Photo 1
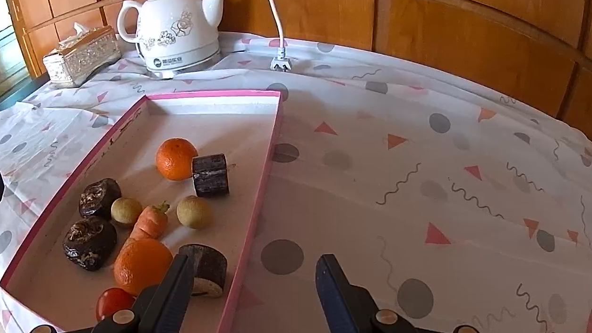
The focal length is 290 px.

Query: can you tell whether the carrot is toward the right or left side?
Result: Left.
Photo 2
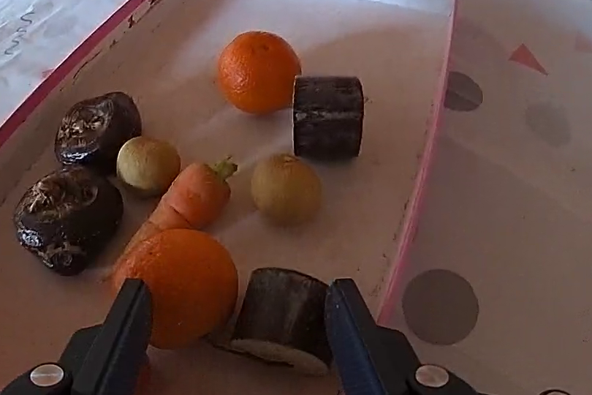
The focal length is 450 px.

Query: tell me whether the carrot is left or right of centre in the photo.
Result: Left.
